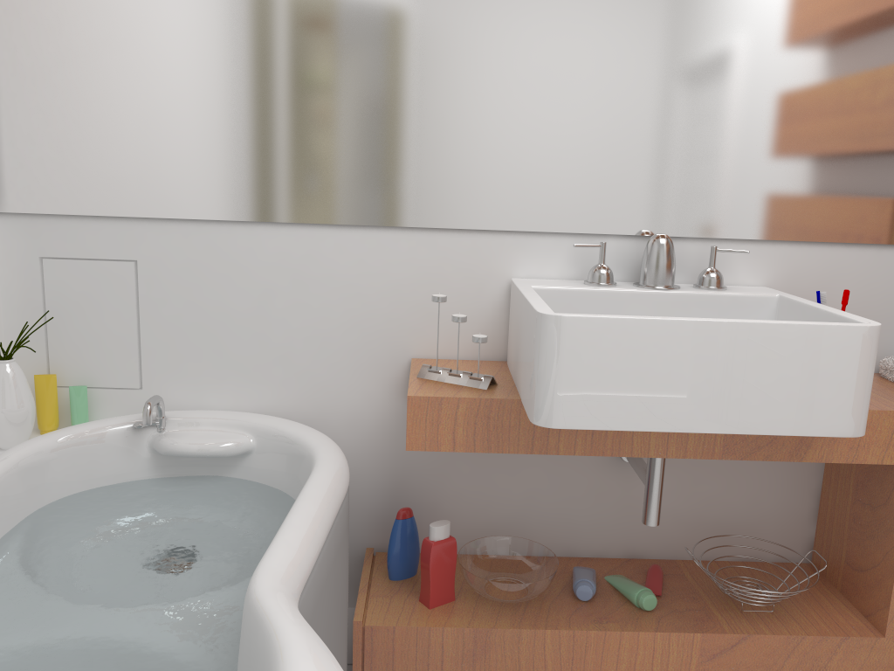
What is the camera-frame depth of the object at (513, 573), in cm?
190.5
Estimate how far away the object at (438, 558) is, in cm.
184.1
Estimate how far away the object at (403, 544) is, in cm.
195.4
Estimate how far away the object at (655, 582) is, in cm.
198.0
